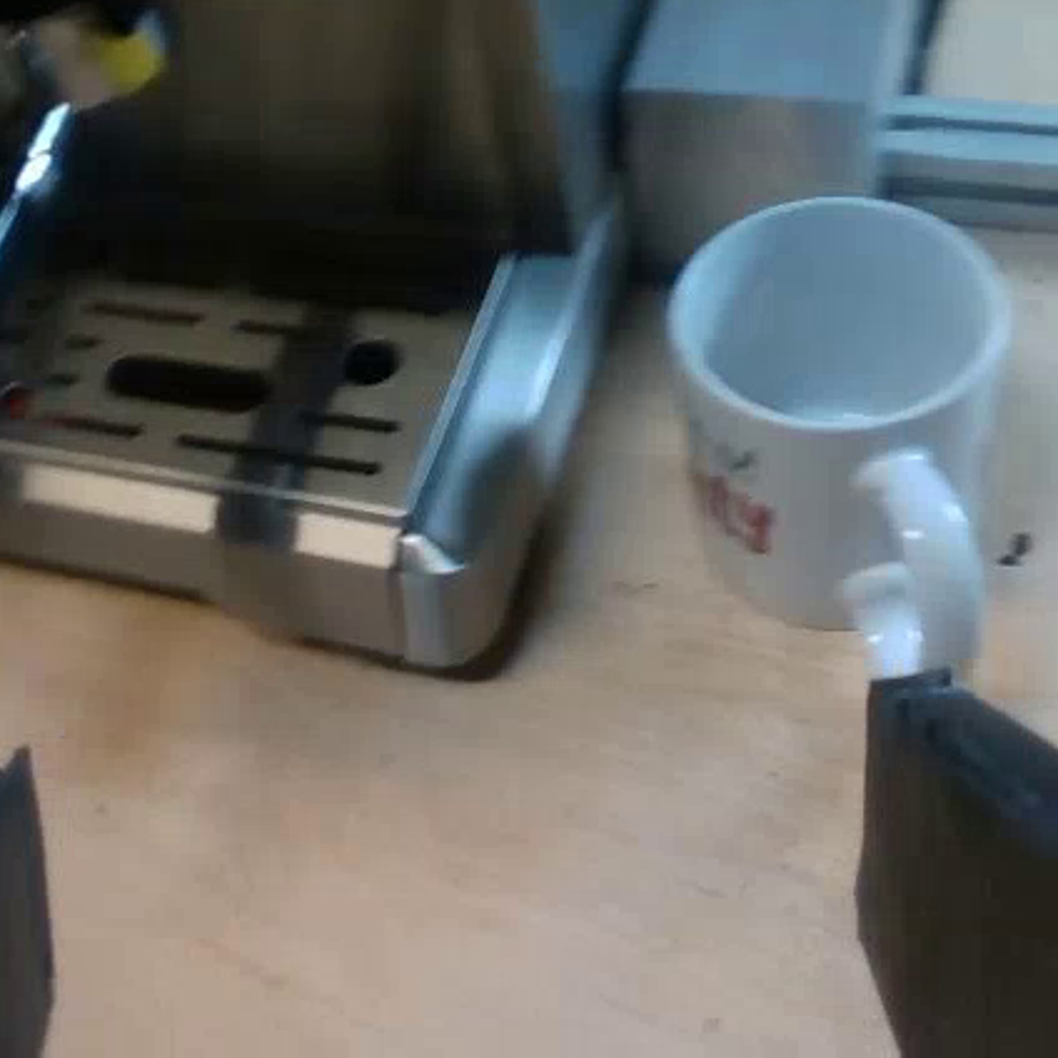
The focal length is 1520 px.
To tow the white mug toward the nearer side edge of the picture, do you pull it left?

no

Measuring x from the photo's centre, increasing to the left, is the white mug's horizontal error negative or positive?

negative

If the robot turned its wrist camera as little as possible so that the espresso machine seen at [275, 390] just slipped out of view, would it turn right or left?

right

